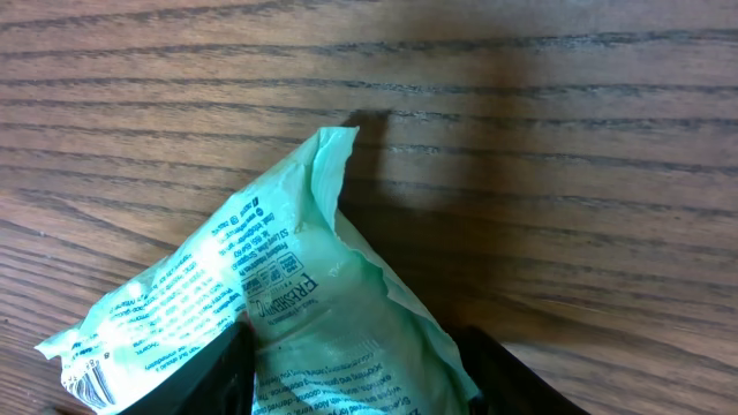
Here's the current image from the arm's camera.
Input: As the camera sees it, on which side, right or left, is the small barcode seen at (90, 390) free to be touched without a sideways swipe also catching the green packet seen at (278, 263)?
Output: left
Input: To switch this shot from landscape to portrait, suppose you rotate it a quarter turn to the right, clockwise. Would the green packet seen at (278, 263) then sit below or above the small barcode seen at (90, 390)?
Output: below
